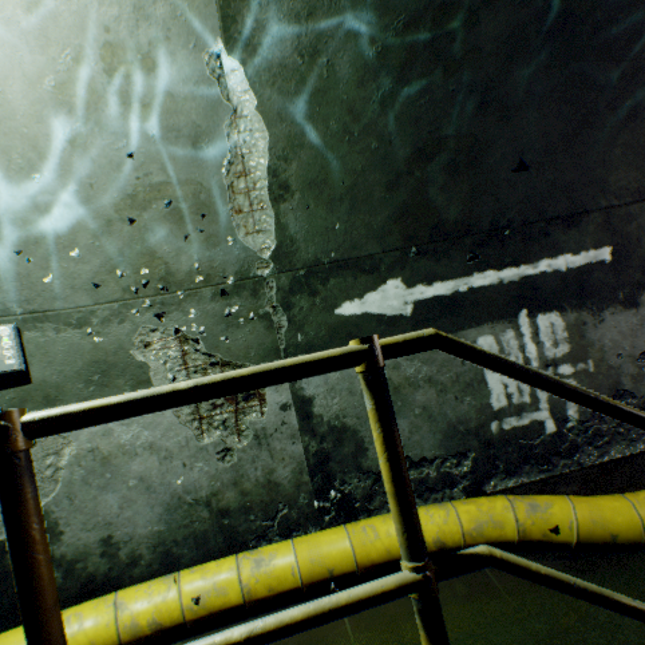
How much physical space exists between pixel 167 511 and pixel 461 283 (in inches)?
139

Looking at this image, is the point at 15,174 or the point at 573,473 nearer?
the point at 15,174

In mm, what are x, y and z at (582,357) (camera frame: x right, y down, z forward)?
(2667, 386, 4516)

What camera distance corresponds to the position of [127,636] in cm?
295

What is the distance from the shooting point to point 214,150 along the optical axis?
11.9 feet

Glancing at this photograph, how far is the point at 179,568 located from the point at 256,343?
2120 mm

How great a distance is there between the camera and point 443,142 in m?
4.11

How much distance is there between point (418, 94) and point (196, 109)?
1.84 m

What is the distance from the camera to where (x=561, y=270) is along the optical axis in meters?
4.59

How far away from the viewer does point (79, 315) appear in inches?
143

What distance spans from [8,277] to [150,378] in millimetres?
1352

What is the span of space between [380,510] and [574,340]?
264cm

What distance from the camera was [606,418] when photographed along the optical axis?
175 inches

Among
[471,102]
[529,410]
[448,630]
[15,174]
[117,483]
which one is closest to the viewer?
[448,630]

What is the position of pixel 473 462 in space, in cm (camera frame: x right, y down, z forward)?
(148, 139, 419)

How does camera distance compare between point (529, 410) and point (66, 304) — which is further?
point (529, 410)

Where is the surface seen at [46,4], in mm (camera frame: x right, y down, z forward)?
(-1674, -1902, 2693)

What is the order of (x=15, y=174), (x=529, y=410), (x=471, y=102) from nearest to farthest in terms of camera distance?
(x=15, y=174) < (x=471, y=102) < (x=529, y=410)

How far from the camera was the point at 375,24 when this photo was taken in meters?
3.38

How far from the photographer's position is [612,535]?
3421 mm

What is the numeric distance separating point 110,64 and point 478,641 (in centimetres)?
473

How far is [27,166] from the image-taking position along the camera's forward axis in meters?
3.21

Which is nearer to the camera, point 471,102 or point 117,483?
point 117,483
